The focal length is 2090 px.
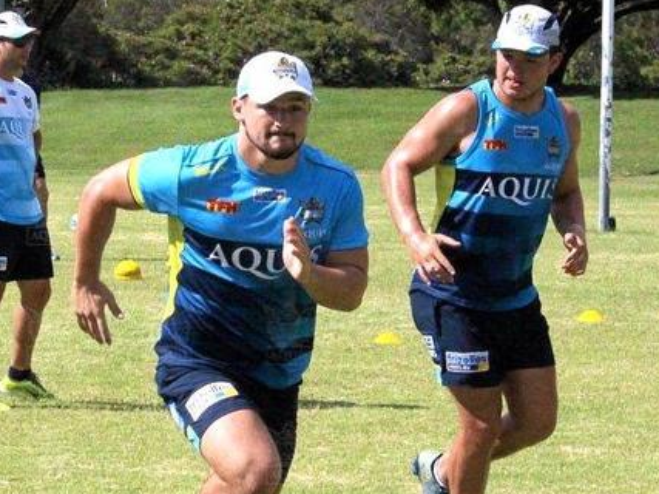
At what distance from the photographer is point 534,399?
7315mm

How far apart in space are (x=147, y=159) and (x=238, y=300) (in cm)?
50

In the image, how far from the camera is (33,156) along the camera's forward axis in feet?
36.8

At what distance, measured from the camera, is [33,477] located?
888cm

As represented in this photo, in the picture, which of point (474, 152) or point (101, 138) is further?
point (101, 138)

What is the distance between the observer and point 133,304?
1613 centimetres

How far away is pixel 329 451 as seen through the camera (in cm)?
968

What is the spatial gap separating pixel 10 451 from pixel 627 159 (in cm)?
3149

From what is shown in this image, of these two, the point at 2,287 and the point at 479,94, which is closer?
the point at 479,94

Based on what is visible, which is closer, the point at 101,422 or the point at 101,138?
the point at 101,422

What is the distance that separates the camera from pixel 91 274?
20.2ft

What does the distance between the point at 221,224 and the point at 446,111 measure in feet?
4.77

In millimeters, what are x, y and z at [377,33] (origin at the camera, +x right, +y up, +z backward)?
(1713, 7653, -74859)

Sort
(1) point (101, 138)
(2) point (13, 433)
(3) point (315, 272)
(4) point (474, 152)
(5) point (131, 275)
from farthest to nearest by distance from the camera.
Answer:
(1) point (101, 138), (5) point (131, 275), (2) point (13, 433), (4) point (474, 152), (3) point (315, 272)

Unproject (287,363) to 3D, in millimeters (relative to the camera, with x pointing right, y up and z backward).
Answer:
(-123, -344, -6152)

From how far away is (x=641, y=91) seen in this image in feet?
163

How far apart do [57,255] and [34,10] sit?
32357mm

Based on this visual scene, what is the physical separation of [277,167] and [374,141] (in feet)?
122

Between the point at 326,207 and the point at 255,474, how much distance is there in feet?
2.73

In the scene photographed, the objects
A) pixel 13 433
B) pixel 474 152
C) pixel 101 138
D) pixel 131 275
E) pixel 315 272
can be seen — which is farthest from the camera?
pixel 101 138

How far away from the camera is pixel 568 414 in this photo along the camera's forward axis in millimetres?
10851

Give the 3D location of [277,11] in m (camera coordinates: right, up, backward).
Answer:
(-1.71, 7.65, -67.98)

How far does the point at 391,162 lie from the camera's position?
731 cm
